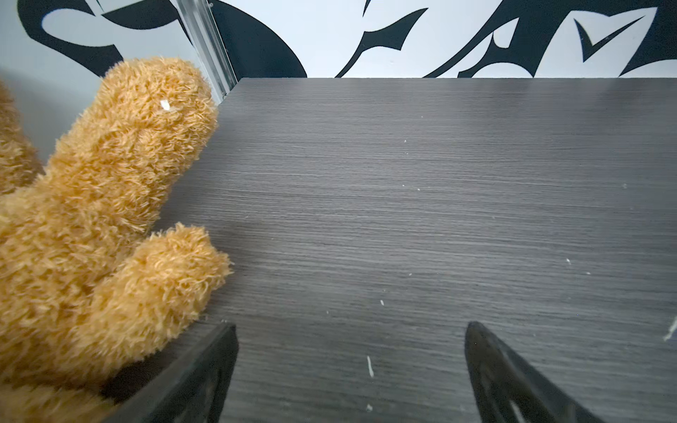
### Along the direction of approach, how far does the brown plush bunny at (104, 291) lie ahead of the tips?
About 2.3 cm.

